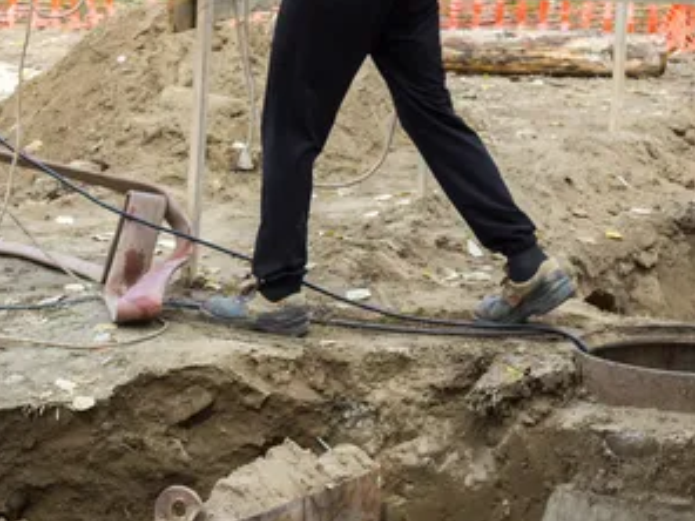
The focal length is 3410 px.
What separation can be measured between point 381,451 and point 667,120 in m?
6.94

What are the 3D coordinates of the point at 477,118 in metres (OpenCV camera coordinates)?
(0.68, -0.74, 17.75)

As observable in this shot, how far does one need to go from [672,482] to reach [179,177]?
19.1 ft

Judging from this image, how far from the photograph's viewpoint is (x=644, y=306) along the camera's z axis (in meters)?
14.3

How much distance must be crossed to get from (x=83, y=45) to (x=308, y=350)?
296 inches

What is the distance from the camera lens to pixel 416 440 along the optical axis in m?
10.9

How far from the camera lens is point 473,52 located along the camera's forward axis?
2008 cm

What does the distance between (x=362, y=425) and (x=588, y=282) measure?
2944 millimetres

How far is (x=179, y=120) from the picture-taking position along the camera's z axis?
16.7 meters

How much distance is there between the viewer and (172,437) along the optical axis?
427 inches

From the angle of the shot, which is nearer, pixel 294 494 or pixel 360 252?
pixel 294 494

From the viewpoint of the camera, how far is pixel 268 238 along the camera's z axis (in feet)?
37.1

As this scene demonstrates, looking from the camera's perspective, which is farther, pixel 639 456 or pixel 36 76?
pixel 36 76

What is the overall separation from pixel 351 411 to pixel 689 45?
1160 centimetres

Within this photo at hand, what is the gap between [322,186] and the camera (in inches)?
544

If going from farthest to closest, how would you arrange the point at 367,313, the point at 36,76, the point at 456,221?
1. the point at 36,76
2. the point at 456,221
3. the point at 367,313

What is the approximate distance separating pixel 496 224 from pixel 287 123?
2.61 ft

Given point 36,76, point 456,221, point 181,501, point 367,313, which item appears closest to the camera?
point 181,501

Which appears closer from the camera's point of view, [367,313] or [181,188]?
[367,313]

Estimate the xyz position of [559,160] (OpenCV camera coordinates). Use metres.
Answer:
(0.98, -0.46, 15.79)

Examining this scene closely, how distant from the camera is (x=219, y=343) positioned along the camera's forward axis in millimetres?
11265

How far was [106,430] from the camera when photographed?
10722 mm

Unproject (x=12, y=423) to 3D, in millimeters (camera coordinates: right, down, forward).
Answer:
(-1035, 505, 10552)
